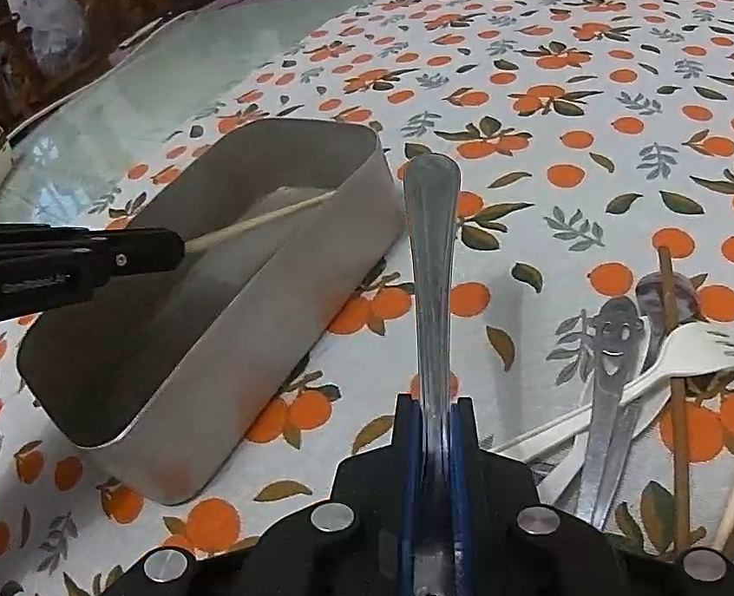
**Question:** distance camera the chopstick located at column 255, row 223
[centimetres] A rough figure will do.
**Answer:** 30 centimetres

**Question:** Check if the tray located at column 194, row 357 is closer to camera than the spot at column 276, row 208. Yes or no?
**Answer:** yes

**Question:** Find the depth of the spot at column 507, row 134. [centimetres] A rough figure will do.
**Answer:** 33 centimetres

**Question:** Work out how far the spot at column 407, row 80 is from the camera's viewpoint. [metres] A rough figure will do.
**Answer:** 0.42 metres

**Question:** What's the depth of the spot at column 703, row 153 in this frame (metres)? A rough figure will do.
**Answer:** 0.26 metres

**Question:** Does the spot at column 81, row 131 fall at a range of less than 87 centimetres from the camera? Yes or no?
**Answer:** yes

